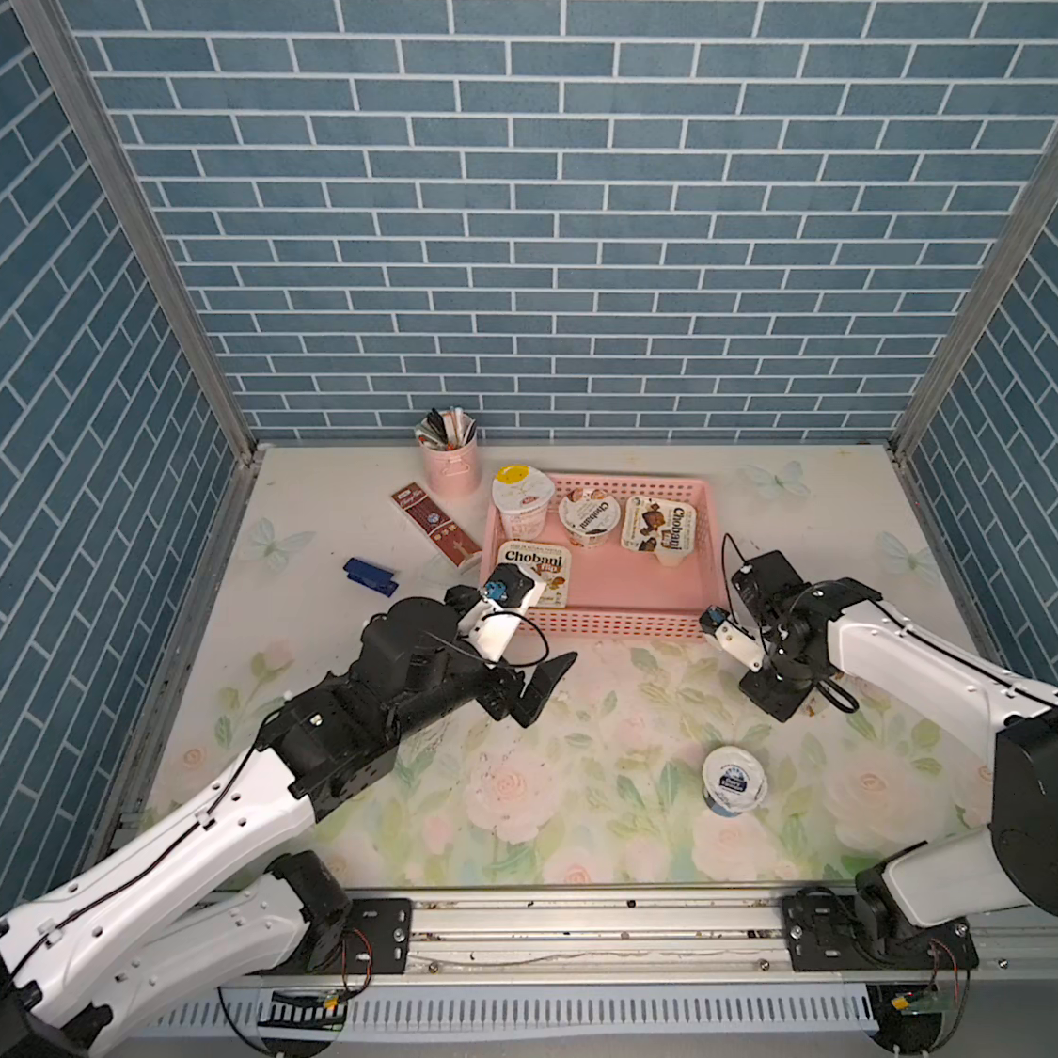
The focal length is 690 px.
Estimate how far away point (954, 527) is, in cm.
113.4
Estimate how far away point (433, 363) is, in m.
1.134
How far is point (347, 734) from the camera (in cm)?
52.9
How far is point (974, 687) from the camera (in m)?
0.506
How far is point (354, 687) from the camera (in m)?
0.555
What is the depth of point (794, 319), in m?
1.073
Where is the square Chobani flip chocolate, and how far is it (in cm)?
(650, 522), 106.6 cm
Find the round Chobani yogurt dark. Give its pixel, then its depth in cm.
(587, 516), 105.9 cm
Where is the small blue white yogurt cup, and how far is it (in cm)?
(734, 780), 80.8 cm
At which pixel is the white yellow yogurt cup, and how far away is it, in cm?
(524, 494), 102.6 cm
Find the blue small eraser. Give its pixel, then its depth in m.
(374, 576), 1.033 m
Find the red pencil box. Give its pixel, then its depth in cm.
(443, 530), 109.3 cm
